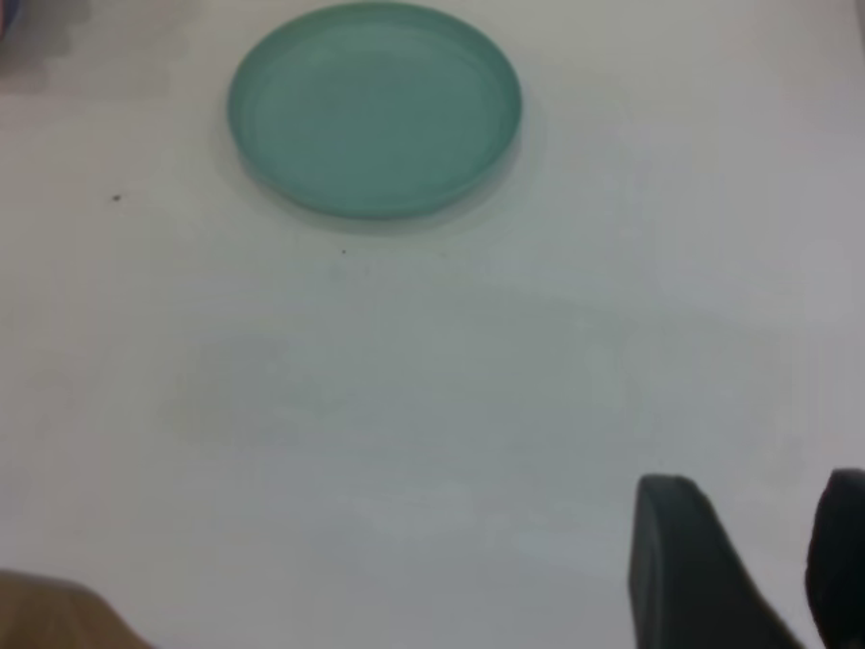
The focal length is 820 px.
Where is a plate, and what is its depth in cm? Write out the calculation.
Pixel: (373, 108)
Edges: (229, 110), (521, 110)
Size in the image = 521 − 229 = 292 px
Physical size ≈ 22.8 cm
Distance = focal length × physical size / size in the image = 820 × 22.8 / 292 = 64.0 cm
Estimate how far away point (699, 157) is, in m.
0.64
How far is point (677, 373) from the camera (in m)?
0.54
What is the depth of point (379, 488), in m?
0.50
